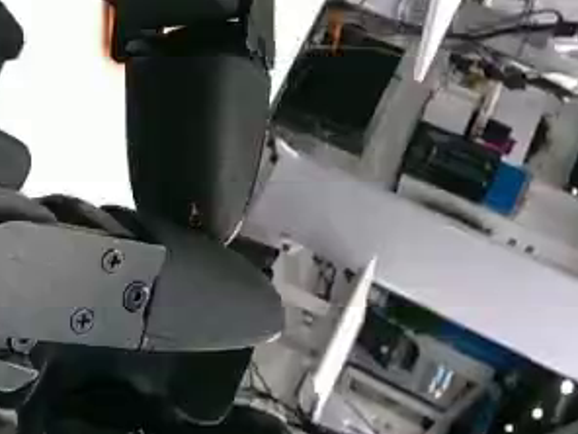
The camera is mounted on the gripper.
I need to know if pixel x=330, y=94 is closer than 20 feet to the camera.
yep
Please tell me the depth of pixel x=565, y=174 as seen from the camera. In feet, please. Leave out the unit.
17.1
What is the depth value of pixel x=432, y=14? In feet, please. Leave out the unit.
4.6
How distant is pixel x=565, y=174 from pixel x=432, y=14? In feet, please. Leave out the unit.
13.4
